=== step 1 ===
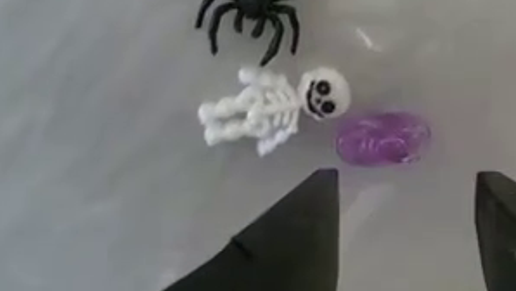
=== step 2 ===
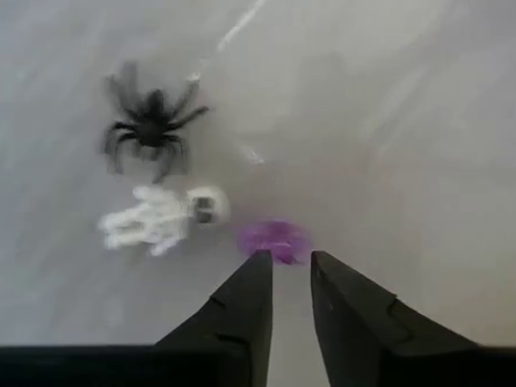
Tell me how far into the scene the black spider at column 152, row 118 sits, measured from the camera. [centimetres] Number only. 10.6
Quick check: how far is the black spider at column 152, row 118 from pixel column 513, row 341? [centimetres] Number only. 16.4
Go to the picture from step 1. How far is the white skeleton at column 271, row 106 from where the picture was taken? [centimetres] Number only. 12.9
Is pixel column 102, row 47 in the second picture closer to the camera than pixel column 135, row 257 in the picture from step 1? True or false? True.
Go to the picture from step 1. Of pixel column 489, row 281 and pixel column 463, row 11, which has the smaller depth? pixel column 489, row 281
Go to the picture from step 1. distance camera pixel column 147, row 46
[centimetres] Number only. 13.6
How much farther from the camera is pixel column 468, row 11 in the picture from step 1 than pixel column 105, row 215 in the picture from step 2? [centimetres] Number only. 2.4
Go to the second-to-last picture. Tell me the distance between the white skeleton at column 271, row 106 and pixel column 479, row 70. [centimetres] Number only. 5.5
